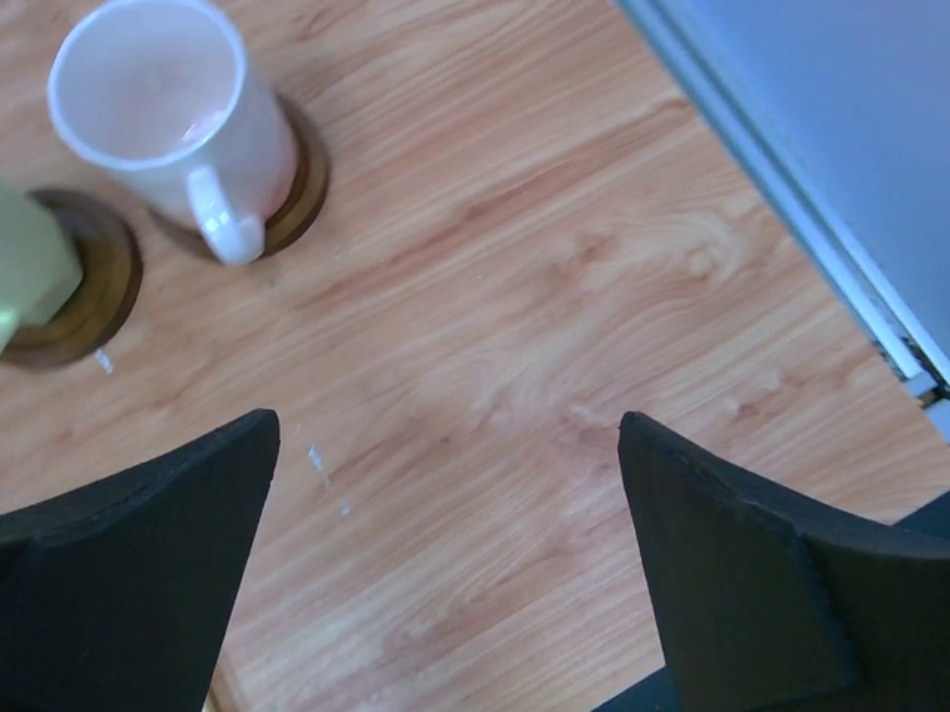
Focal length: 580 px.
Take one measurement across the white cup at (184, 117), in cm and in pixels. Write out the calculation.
True size: about 8.1 cm
Opposite edges: (132, 188), (241, 41)
Size in the image = sqrt((241 - 132)^2 + (188 - 41)^2) = 183 px
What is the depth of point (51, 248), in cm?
29.7
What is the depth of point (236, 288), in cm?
33.3
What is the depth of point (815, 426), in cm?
30.3
